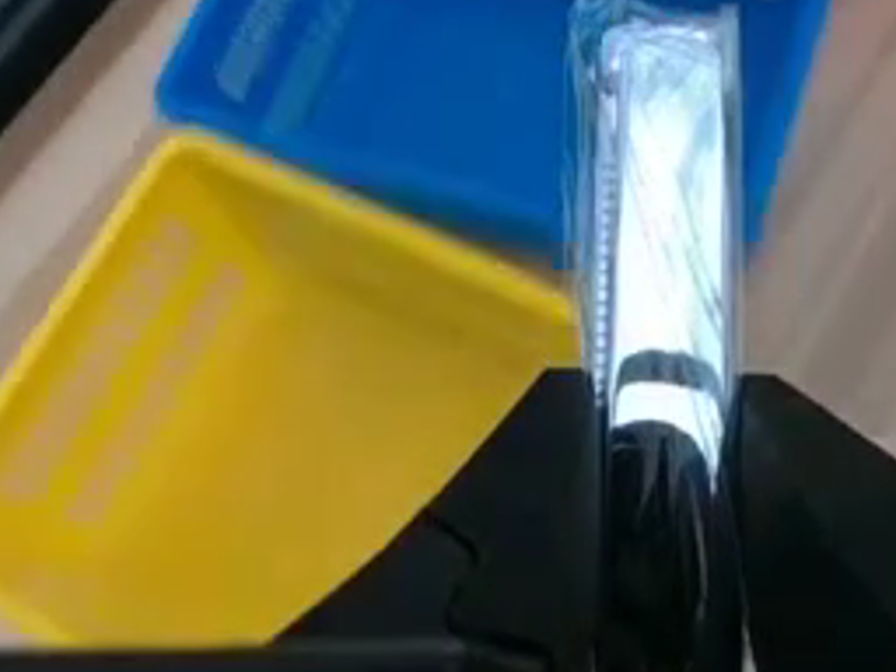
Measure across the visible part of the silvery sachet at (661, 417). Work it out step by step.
Actual span ≈ 1.1 cm
Endpoints: (599, 418), (732, 417)
Span in pixels = √((732 - 599)² + (418 - 417)²) = 133 px
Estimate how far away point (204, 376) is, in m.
0.306
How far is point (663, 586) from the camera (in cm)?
8.8
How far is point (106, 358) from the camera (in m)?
0.281
